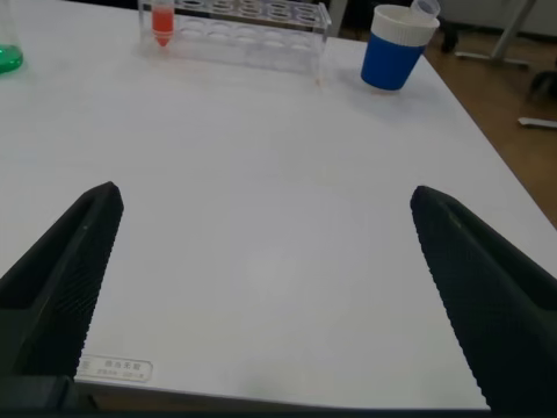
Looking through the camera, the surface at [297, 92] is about 48.3 cm away.
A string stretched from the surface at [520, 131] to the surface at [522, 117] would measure 18.3 cm.
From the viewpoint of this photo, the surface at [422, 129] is 47.0 cm away.
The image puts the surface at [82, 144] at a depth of 33.8 cm.
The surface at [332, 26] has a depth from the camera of 173.5 cm.
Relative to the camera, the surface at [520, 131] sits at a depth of 218.9 cm.
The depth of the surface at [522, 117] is 231.3 cm.
